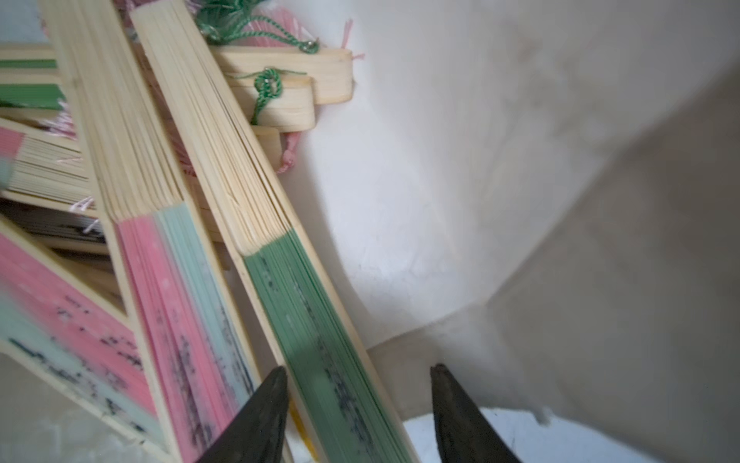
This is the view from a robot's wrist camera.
- Horizontally speaking, is the slim light-bamboo folding fan near (x=183, y=76) right of the tool tip? Answer yes or no.
- no
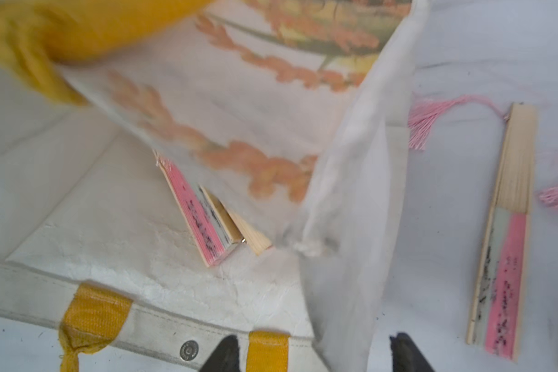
- Horizontally speaking, is the slim light-bamboo folding fan near (x=499, y=288) right of the tool tip? Answer yes or no.
- yes
